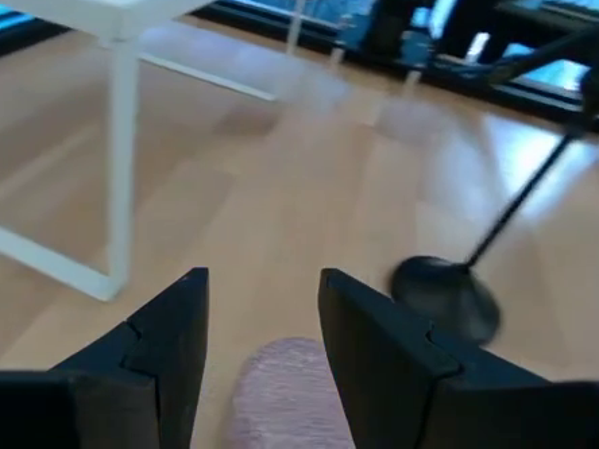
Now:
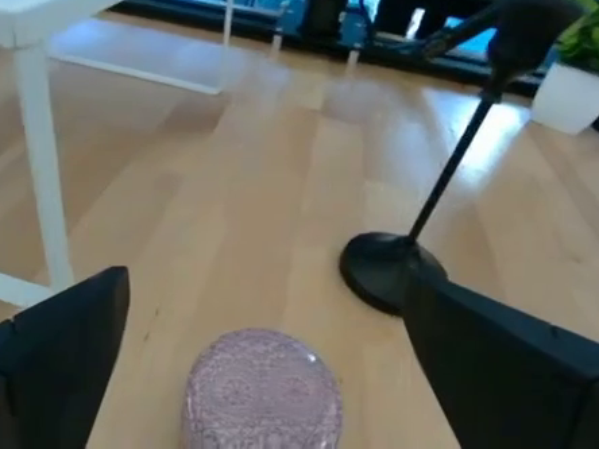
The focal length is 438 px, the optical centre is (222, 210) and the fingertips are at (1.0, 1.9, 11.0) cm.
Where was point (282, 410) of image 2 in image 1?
[328, 422]
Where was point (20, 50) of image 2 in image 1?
[121, 42]
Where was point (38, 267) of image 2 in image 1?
[95, 252]
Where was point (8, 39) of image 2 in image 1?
[110, 31]
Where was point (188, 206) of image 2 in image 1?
[240, 209]
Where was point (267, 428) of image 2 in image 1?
[315, 438]
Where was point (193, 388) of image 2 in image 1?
[243, 390]
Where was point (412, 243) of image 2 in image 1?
[465, 271]
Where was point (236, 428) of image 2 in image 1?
[283, 434]
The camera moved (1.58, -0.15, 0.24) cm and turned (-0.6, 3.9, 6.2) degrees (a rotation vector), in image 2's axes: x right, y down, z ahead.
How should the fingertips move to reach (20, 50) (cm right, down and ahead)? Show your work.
In image 1: (121, 42)
Lens distortion: small
With the camera's turn undone = (121, 42) rotated by (0.6, -3.9, -6.2) degrees = (70, 47)
Disparity in x = 70 - 20 = 50 px
Pixels from centre = 70 - 222 = -152 px
Depth = (focal length * move right - pixels from centre * move ahead) / disparity = (438 * 1.58 - (-152) * 0.24) / 50 = (692.04 - (-36.48)) / 50 = 728.52 / 50 = 14.6 cm
Right of the camera = (x - centre x) * depth / focal length = (20 - 222) * 14.6 / 438 = -6.7 cm
Down from the camera = (y - centre y) * depth / focal length = (50 - 210) * 14.6 / 438 = -5.3 cm
From the fingertips = (right, down, depth) - fingertips = (-6.7, -5.3, 14.6) - (1.0, 1.9, 11.0) = (-7.7, -7.2, 3.6) cm
Between the fingers? no
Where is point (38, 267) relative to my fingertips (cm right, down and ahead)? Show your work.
In image 1: (95, 252)
Lens distortion: small
With the camera's turn undone = (95, 252) rotated by (0.6, -3.9, -6.2) degrees = (67, 264)
Disparity in x = 67 - 38 = 29 px
Pixels from centre = 67 - 222 = -155 px
Depth = (focal length * move right - pixels from centre * move ahead) / disparity = (438 * 1.58 - (-155) * 0.24) / 29 = (692.04 - (-37.2)) / 29 = 729.24 / 29 = 25.1 cm
Right of the camera = (x - centre x) * depth / focal length = (38 - 222) * 25.1 / 438 = -10.5 cm
Down from the camera = (y - centre y) * depth / focal length = (267 - 210) * 25.1 / 438 = 3.3 cm
From the fingertips = (right, down, depth) - fingertips = (-10.5, 3.3, 25.1) - (1.0, 1.9, 11.0) = (-11.5, 1.4, 14.1) cm
Between the fingers? no
